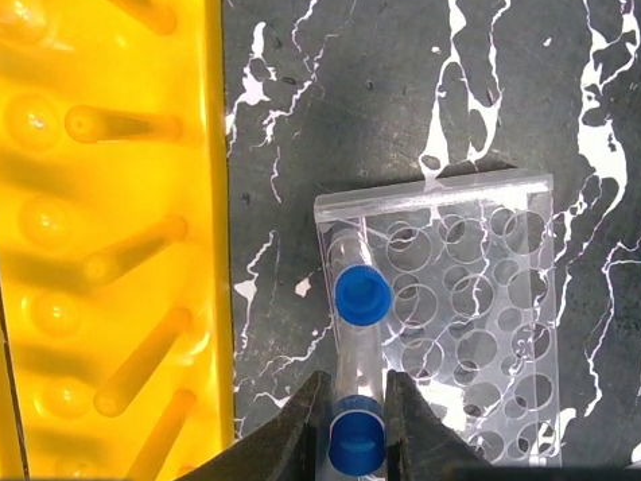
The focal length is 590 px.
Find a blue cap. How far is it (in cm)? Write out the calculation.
Position in the image: (361, 294)
Endpoints: (362, 264), (362, 325)
Apparent size = 325 - 264 = 61 px
True size ≈ 1.4 cm
Distance = focal length · true size / apparent size = 590 · 1.4 / 61 = 13.5 cm
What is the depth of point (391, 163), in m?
0.209
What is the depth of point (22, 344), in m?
0.203
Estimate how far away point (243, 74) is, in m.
0.196
